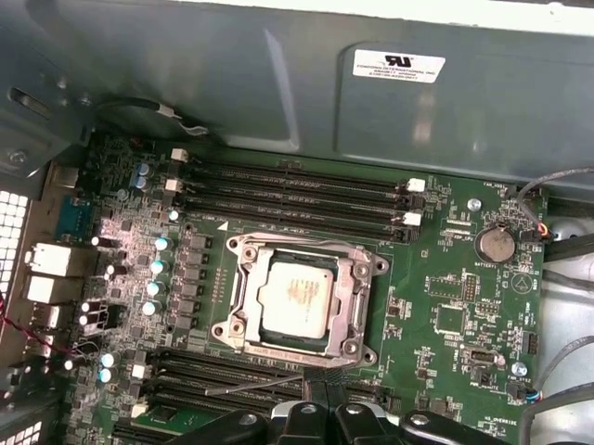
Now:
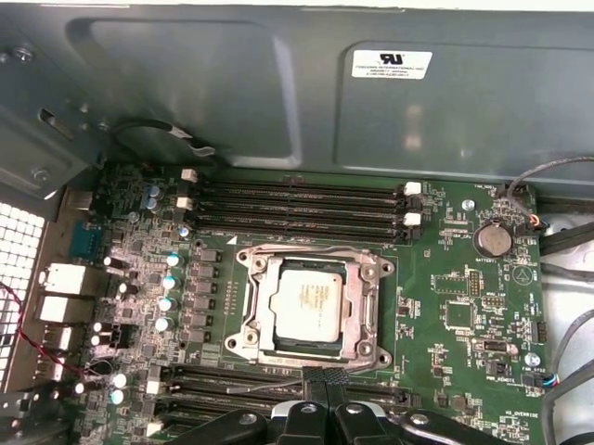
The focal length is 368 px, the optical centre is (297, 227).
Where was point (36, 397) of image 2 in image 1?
[28, 369]
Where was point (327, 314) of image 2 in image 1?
[315, 310]
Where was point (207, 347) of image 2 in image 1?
[194, 332]
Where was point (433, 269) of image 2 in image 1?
[429, 270]
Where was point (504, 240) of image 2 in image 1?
[507, 246]
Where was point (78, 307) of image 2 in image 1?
[66, 286]
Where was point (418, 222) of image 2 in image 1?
[417, 223]
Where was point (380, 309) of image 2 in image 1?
[370, 307]
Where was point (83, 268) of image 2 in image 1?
[68, 250]
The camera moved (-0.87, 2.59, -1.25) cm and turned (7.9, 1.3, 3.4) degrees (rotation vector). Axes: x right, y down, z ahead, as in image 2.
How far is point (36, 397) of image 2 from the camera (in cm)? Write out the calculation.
In image 1: (28, 369)
Lens distortion: small
Corrected for the turn = (28, 369) rotated by (-7.9, -1.3, -3.4) degrees = (7, 452)
Shift in y = 452 − 397 = 55 px
Pixels from centre = 452 − 227 = 225 px
Depth = (focal length × move down − pixels from centre × move ahead) / shift = (368 × 2.59 − 225 × (-1.25)) / 55 = (953.12 − (-281.25)) / 55 = 1234.37 / 55 = 22.4 cm
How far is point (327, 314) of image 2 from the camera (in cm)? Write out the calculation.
In image 1: (315, 310)
Lens distortion: small
Corrected for the turn = (315, 310) rotated by (-7.9, -1.3, -3.4) degrees = (314, 364)
Shift in y = 364 − 314 = 50 px
Pixels from centre = 364 − 227 = 137 px
Depth = (focal length × move down − pixels from centre × move ahead) / shift = (368 × 2.59 − 137 × (-1.25)) / 50 = (953.12 − (-171.25)) / 50 = 1124.37 / 50 = 22.5 cm
